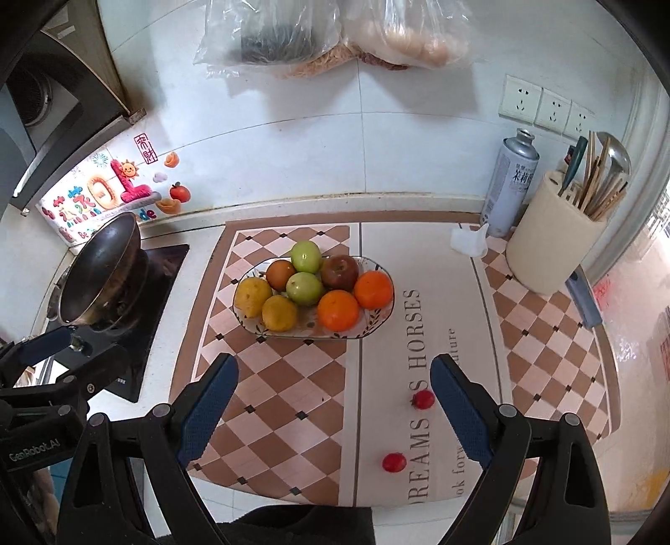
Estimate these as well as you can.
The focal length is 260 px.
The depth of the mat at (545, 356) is 32.8 centimetres.
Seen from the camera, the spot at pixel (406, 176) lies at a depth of 48.8 centimetres.
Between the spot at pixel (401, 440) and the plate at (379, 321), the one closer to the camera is the spot at pixel (401, 440).
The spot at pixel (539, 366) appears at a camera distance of 32.2 centimetres.
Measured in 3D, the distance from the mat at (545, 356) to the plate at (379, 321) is 31.6 centimetres.
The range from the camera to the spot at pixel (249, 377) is 38.1 centimetres.
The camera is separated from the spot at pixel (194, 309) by 46.7 centimetres.
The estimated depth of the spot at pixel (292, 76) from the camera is 29.1 centimetres.
